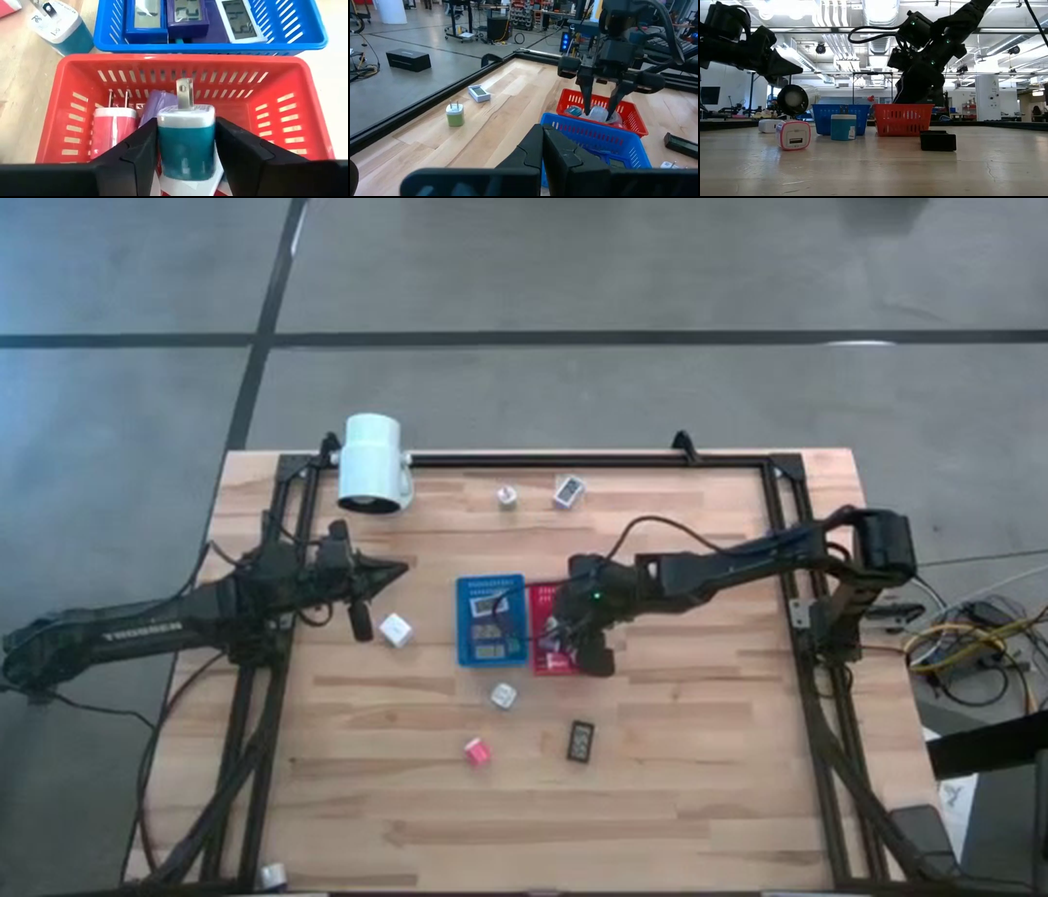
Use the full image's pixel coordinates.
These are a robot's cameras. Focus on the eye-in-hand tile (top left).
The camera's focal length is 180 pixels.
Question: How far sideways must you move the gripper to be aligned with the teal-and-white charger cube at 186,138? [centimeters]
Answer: 0.4 cm left.

